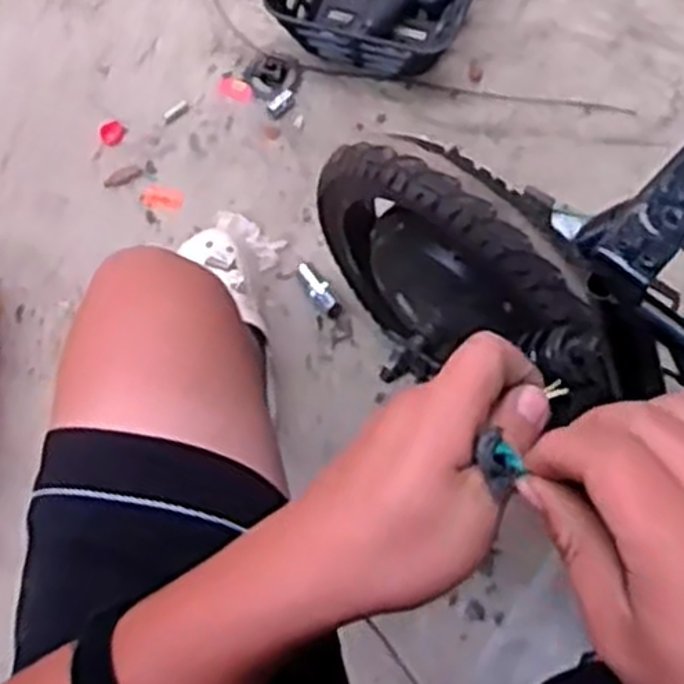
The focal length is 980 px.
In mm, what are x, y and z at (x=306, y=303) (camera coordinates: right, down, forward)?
(-46, -53, 1257)

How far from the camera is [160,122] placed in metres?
1.401

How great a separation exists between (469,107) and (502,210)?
59.3 centimetres

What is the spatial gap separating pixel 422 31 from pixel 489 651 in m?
0.869

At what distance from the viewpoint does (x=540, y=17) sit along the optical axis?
147.2 centimetres

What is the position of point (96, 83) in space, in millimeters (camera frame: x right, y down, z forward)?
(-372, -390, 1419)

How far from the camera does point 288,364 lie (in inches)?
49.24

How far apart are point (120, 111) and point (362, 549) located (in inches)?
45.23

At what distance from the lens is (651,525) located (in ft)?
1.114

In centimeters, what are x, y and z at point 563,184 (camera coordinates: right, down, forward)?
(30.0, -21.7, 132.4)

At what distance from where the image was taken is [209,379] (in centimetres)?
66.1

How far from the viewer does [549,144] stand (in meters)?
1.356

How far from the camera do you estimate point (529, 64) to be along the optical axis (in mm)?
1434

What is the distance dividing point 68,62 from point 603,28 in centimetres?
82.6

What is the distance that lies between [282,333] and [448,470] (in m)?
0.869

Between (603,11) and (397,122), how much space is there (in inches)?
15.55

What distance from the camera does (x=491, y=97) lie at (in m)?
1.401

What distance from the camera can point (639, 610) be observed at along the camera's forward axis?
342mm
